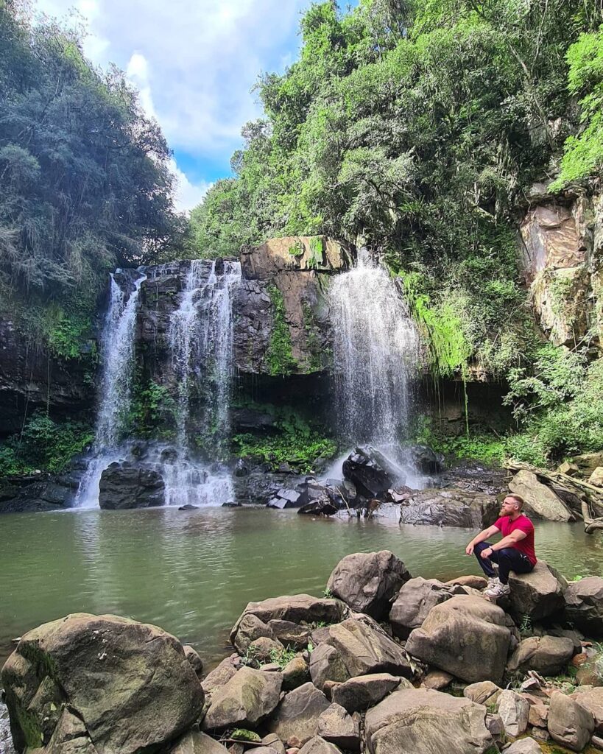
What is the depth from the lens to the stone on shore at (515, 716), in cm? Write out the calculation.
Edge pixels: (512, 690), (512, 738)
Physical span parallel to the image plane ~ 29.9 cm
Span in the image = 738 - 690 = 48 px
Focal length ~ 450 px
Depth = focal length * physical span / span in the image = 450 * 29.9 / 48 = 280.3 cm
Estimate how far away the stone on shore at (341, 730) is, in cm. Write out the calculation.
Edge pixels: (340, 705), (340, 748)
Physical span parallel to the image plane ~ 26.0 cm
Span in the image = 748 - 705 = 43 px
Depth = focal length * physical span / span in the image = 450 * 26.0 / 43 = 272.1 cm
